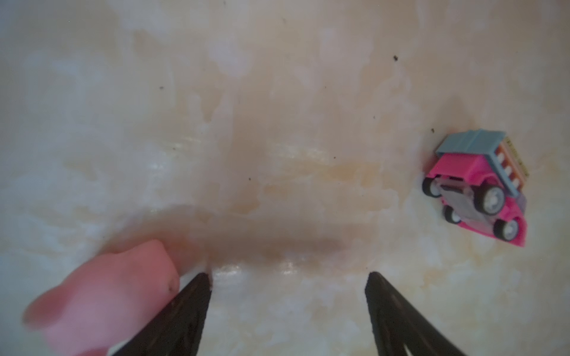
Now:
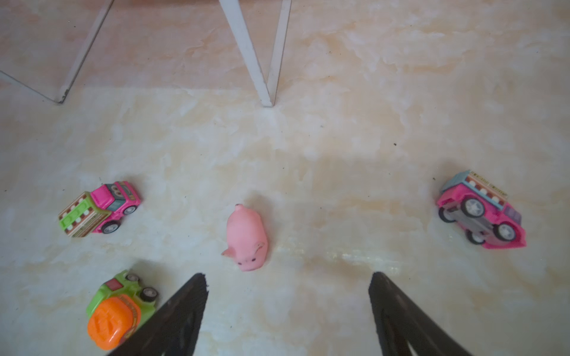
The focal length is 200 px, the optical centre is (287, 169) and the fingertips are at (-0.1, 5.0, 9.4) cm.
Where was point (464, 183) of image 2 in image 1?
[489, 157]
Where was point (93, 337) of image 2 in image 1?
out of view
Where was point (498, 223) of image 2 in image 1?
[507, 219]
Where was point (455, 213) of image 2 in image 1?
[452, 193]
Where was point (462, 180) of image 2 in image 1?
[489, 151]
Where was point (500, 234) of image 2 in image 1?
[503, 232]
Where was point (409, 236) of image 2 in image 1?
[379, 217]
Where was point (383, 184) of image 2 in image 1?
[361, 134]
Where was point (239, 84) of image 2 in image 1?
out of view
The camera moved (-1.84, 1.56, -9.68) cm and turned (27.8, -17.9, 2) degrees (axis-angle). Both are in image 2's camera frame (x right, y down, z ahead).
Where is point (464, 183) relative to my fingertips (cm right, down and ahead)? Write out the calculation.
Same point in image 1: (489, 157)
Lens distortion: small
Corrected for the turn = (489, 157) rotated by (-27.8, 17.9, -2) degrees = (727, 271)
Disparity in x = 727 - 464 = 263 px
Pixels from centre = 727 - 287 = 440 px
Depth = (focal length * move right - pixels from centre * move ahead) / disparity = (200 * (-1.84) - 440 * (-9.68)) / 263 = (-368 - (-4259.2)) / 263 = 3891.2 / 263 = 14.8 cm
Right of the camera = (x - centre x) * depth / focal length = (464 - 287) * 14.8 / 200 = 13.1 cm
Down from the camera = (y - centre y) * depth / focal length = (183 - 169) * 14.8 / 200 = 1.0 cm
Offset = (right, down, depth) - fingertips = (13.1, 1.0, 14.8) - (-0.1, 5.0, 9.4) = (13.2, -4.0, 5.4) cm
Between the fingers? no
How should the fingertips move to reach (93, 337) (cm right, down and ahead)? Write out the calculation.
Same point in image 1: out of view, so can't triangulate
Depth: about 13.9 cm
Right of the camera: about -13.5 cm
Down from the camera: about 11.0 cm
Offset = (right, down, depth) - fingertips = (-13.5, 11.0, 13.9) - (-0.1, 5.0, 9.4) = (-13.4, 6.0, 4.5) cm
Between the fingers? no
